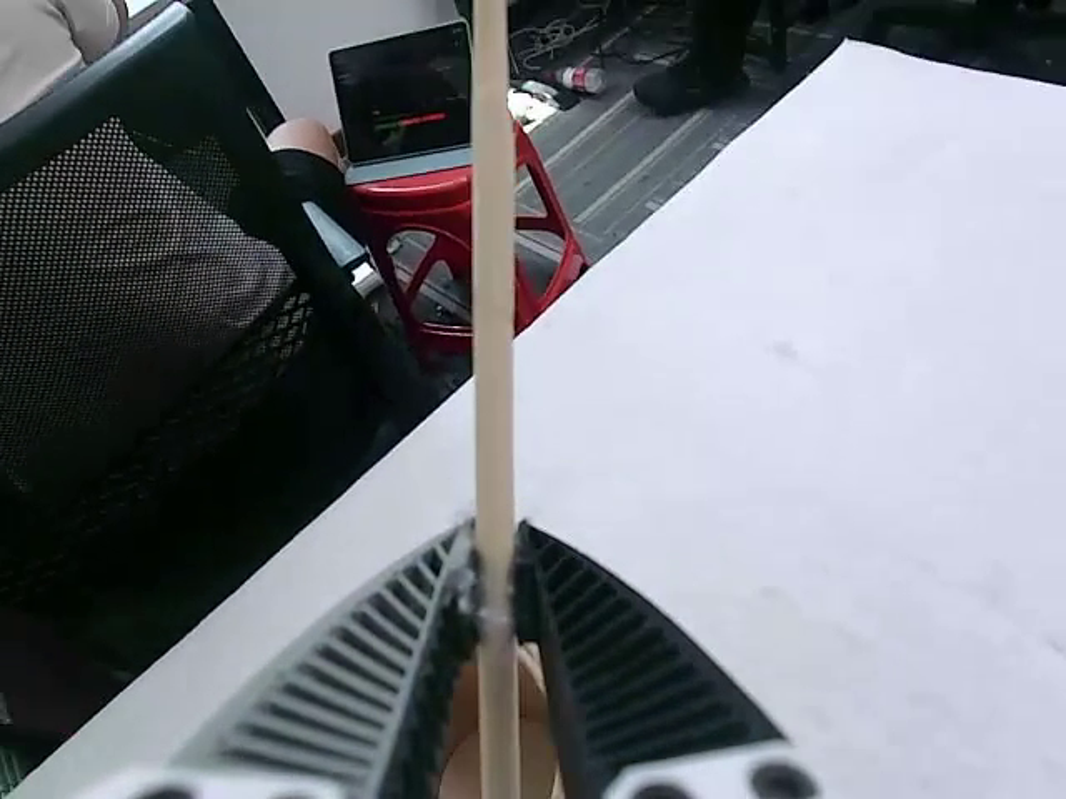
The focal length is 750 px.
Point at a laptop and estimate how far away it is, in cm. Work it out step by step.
Position in the image: (402, 92)
Edges: (396, 35), (413, 156)
Span in pixels = √((413 − 396)² + (156 − 35)²) = 122 px
Actual span ≈ 21.1 cm
Depth = focal length × actual span ÷ span in pixels = 750 × 21.1 ÷ 122 = 129.7 cm
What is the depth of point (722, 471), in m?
0.430
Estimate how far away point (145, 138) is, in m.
0.571
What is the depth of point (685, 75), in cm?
212.1
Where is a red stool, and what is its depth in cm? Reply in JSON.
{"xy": [432, 195], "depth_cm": 127.6}
